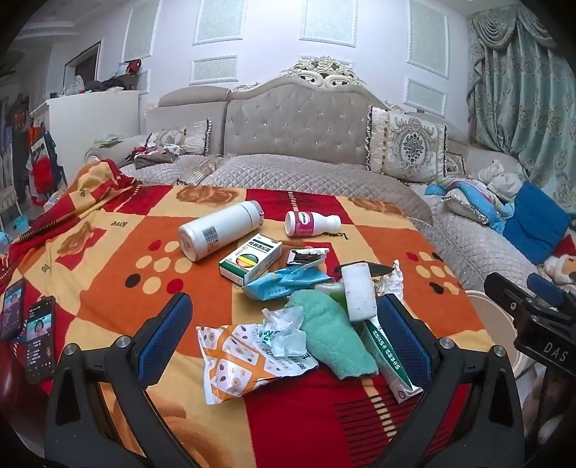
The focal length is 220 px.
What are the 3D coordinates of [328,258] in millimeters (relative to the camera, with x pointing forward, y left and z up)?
(389, -77, -41)

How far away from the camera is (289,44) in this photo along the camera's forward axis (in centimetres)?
135.9

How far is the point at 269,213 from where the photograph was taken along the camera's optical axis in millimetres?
526

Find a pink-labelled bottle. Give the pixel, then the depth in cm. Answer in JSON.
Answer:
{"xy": [310, 223], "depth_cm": 42.2}

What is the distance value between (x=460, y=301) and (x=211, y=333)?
402 mm

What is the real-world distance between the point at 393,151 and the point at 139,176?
66.06 inches

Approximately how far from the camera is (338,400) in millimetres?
176

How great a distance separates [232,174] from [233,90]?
3.185ft

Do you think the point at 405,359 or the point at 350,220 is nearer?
the point at 405,359

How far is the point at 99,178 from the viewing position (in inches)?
20.64

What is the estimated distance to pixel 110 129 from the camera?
1.28 metres

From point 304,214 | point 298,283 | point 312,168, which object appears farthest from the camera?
point 312,168

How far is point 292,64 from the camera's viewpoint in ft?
4.78

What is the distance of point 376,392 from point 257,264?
9.30 inches

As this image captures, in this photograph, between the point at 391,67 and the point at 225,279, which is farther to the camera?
the point at 391,67

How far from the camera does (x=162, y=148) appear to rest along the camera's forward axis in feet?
4.35

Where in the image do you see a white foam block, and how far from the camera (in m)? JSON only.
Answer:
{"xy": [360, 293], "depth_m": 0.207}

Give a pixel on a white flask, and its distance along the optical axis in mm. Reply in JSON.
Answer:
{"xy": [220, 230], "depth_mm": 359}

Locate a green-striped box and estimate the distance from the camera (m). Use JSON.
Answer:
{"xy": [250, 263], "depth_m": 0.323}

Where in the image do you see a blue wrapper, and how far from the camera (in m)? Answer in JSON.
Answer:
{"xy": [284, 284], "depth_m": 0.269}

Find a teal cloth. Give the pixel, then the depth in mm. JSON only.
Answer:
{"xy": [333, 333], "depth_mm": 205}

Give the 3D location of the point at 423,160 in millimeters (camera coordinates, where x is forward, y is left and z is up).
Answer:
(1357, -1030, 559)

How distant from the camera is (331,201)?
626mm
